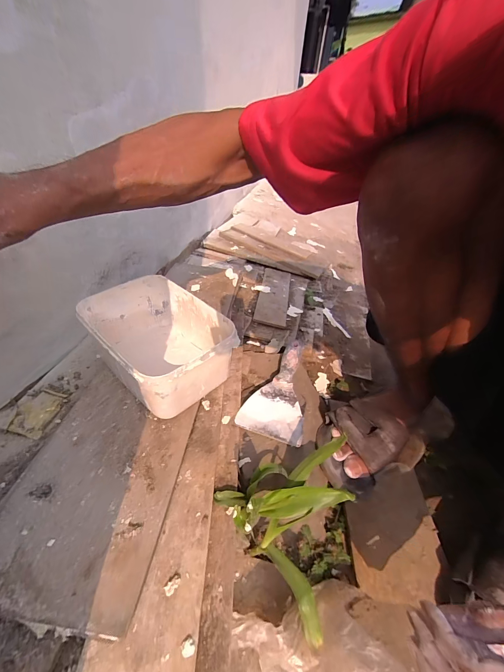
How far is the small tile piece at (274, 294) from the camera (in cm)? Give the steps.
Edges: (281, 271), (268, 326)
Physical size ≈ 14.5 cm
Size in pixels = sqrt((281 - 268)^2 + (326 - 271)^2) = 57 px
Focal length ≈ 300 px
Depth = focal length * physical size / size in pixels = 300 * 14.5 / 57 = 76.3 cm
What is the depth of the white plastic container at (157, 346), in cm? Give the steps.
Edges: (111, 287), (199, 401)
Physical size ≈ 19.7 cm
Size in pixels = sqrt((199 - 111)^2 + (401 - 287)^2) = 144 px
Depth = focal length * physical size / size in pixels = 300 * 19.7 / 144 = 41.0 cm
